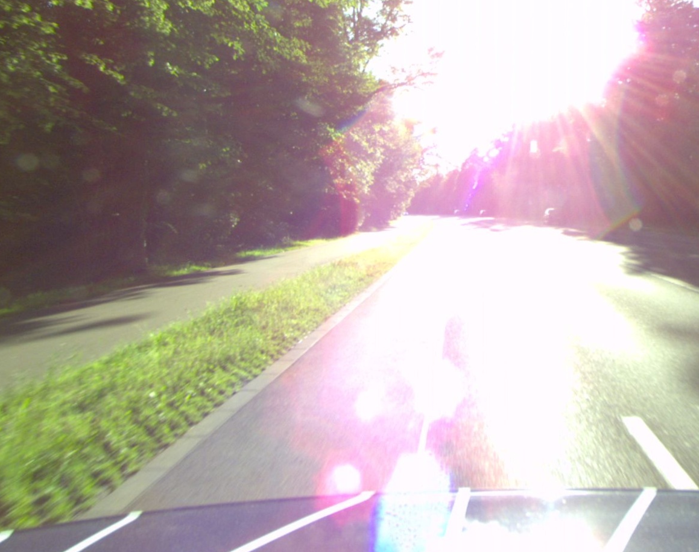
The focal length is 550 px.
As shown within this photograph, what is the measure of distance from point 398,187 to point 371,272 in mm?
41643

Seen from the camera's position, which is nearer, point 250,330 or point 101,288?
point 250,330

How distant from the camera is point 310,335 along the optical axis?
26.2 ft

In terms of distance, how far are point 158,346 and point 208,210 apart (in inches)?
455

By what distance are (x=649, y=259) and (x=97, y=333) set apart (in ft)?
45.0

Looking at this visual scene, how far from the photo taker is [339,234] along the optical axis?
1382 inches

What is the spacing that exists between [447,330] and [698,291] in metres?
5.29

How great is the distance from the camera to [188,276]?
15.5 meters

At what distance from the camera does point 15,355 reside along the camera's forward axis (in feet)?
26.0

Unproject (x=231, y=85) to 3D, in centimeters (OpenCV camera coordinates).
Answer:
(-479, -821, 2432)

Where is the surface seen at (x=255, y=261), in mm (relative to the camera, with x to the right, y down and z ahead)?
(-2867, -566, 19332)

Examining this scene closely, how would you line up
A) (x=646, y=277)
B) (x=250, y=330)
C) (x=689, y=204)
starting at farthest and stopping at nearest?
(x=689, y=204), (x=646, y=277), (x=250, y=330)

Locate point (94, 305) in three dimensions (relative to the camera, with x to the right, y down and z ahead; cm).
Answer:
(-449, 45, 1151)

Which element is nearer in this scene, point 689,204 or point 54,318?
point 54,318

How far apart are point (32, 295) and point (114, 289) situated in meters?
1.37

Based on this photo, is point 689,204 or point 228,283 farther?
point 689,204

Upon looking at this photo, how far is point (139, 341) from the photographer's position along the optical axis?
7.19 m

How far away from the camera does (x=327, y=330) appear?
329 inches

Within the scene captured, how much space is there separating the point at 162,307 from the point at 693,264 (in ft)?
40.8

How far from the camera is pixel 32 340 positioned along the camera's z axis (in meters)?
8.70

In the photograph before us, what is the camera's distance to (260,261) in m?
19.4

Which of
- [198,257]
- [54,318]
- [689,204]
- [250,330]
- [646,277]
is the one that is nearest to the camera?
[250,330]

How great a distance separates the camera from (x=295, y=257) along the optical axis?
20.8 m
